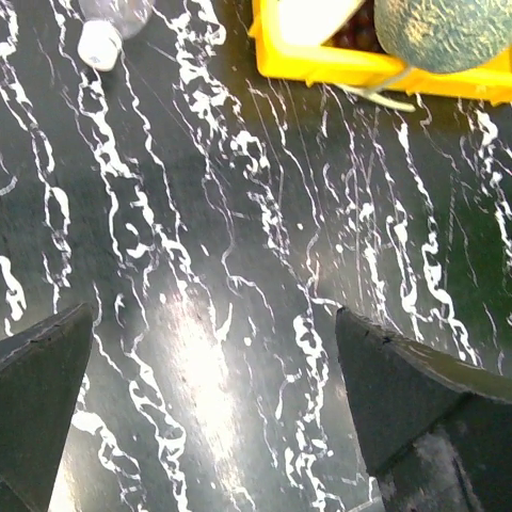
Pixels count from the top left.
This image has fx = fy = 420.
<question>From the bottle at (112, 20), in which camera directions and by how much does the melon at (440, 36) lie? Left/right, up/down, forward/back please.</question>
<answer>Right: 25.8 centimeters, then down: 2.4 centimeters, then back: 2.2 centimeters</answer>
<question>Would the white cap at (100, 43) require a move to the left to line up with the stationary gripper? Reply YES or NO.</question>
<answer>NO</answer>
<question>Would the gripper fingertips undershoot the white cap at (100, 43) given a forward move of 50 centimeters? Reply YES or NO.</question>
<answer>NO</answer>
